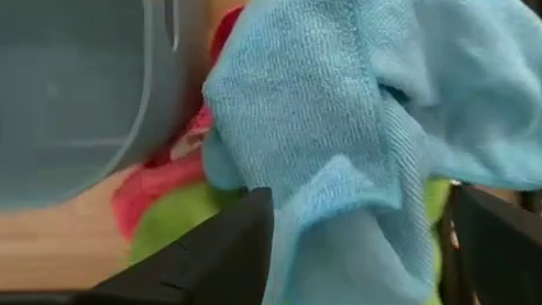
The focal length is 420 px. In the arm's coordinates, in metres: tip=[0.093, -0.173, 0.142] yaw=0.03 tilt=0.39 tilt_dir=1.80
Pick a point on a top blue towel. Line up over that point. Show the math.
Top blue towel: pixel (399, 121)
Spot straight below the gripper: (368, 180)
Gap right in the picture ~ 0.014 m
Gap up in the picture ~ 0.026 m
Picture right, in the arm's axes = (cos(yaw), sin(yaw)) = (cos(0.03), sin(0.03)) = (1.000, 0.030)
Picture up, in the arm's axes = (-sin(yaw), cos(yaw)) = (-0.030, 1.000)
Move = gap right * picture right + gap up * picture up = 0.014 * (1.000, 0.030) + 0.026 * (-0.030, 1.000) = (0.013, 0.026) m
New position = tip + move = (0.093, -0.173) + (0.013, 0.026) = (0.106, -0.147) m
Distance to move = sqrt(0.013**2 + 0.026**2) = 0.029 m
Lined up to begin with (within 0.02 m)? 0.029 >= 0.02, so no
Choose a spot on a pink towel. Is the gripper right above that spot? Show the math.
Pink towel: pixel (157, 190)
Spot straight below the gripper: (368, 180)
Gap right in the picture ~ -0.116 m
Gap up in the picture ~ -0.011 m
Picture right, in the arm's axes = (cos(yaw), sin(yaw)) = (cos(0.03), sin(0.03)) = (1.000, 0.030)
Picture up, in the arm's axes = (-sin(yaw), cos(yaw)) = (-0.030, 1.000)
Move = gap right * picture right + gap up * picture up = -0.116 * (1.000, 0.030) + (-0.011) * (-0.030, 1.000) = (-0.116, -0.014) m
New position = tip + move = (0.093, -0.173) + (-0.116, -0.014) = (-0.023, -0.187) m
Distance to move = sqrt((-0.116)**2 + (-0.014)**2) = 0.117 m
Lined up (within 0.02 m)? 0.117 >= 0.02, so no
